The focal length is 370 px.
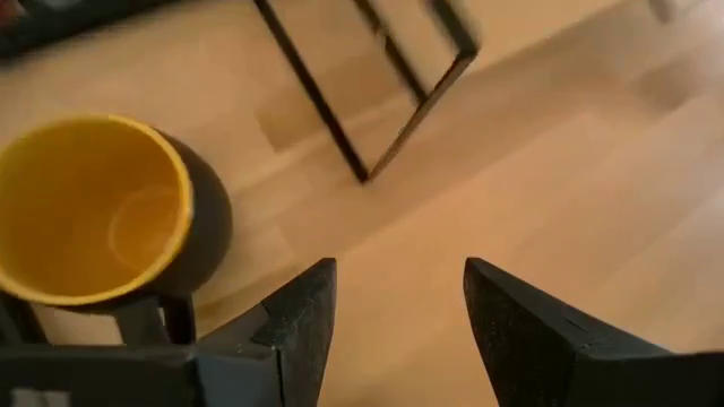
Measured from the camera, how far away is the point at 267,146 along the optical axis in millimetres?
283

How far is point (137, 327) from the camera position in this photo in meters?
0.166

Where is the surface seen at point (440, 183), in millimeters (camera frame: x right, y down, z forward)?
(63, -19, 307)

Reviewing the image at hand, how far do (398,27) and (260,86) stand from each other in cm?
16.9

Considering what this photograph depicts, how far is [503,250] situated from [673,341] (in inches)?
7.14

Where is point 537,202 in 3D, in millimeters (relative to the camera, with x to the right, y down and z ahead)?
(152, -4, 322)

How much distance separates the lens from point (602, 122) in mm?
351

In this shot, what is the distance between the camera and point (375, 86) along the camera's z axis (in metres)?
0.310

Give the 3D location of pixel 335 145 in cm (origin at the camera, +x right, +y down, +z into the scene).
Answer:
(-2.4, -4.9, 29.4)

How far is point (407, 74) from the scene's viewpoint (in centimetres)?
15.4

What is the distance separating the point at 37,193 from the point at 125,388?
214 millimetres

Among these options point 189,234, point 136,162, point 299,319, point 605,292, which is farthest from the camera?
point 605,292

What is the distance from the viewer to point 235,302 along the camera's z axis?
0.259 metres

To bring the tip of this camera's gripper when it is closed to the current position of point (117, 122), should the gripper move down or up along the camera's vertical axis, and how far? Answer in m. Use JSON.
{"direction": "up", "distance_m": 0.060}

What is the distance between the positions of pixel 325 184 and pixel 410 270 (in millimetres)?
95

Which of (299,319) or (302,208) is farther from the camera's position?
(302,208)

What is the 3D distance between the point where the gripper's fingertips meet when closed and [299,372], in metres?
0.049

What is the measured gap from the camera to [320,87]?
11.82 inches

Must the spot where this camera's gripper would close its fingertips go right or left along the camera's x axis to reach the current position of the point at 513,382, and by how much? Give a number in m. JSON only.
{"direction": "right", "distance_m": 0.021}

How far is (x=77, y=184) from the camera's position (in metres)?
0.212

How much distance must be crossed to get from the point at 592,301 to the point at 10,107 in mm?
471

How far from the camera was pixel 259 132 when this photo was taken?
283 mm

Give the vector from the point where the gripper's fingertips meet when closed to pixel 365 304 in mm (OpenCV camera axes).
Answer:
(-10, 55, 167)

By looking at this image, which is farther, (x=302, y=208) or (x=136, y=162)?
(x=302, y=208)

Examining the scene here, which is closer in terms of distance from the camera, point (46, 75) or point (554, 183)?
point (46, 75)

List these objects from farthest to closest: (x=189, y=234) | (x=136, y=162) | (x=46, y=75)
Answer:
(x=46, y=75), (x=136, y=162), (x=189, y=234)

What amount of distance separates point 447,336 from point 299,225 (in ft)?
0.471
